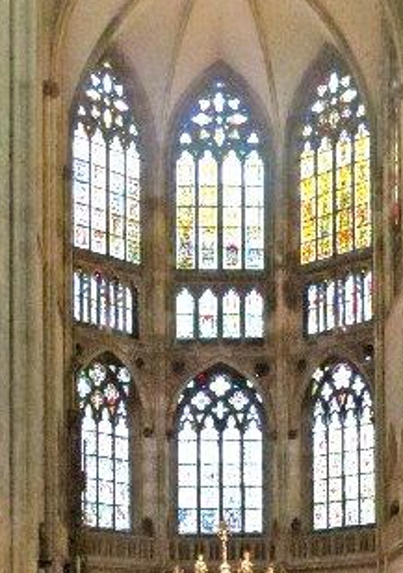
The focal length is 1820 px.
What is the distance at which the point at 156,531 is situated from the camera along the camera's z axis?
58352mm

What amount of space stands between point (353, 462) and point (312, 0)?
14.6 m

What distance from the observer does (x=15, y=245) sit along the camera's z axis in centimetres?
3369

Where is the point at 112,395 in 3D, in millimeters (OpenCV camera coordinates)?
(-2882, 3539, 58858)

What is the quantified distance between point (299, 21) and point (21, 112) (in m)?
27.5

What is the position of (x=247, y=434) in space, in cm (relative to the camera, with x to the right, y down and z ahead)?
(154, 491, 6024)

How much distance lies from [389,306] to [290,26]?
1073 cm

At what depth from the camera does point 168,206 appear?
6141 cm

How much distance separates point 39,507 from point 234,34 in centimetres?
2857

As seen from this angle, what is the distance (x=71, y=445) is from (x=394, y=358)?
33.4ft

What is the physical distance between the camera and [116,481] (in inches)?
2299

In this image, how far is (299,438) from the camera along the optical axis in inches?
2346

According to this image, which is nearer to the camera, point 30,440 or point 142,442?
point 30,440

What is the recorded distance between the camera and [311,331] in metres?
60.2

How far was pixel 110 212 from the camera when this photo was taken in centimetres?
5980

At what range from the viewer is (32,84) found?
34864 mm

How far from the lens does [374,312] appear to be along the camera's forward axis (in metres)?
57.0

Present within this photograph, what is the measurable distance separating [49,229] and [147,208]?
33.5ft

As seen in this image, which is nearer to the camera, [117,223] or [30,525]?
[30,525]

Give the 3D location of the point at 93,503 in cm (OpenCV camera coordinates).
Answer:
(-340, 686, 5729)
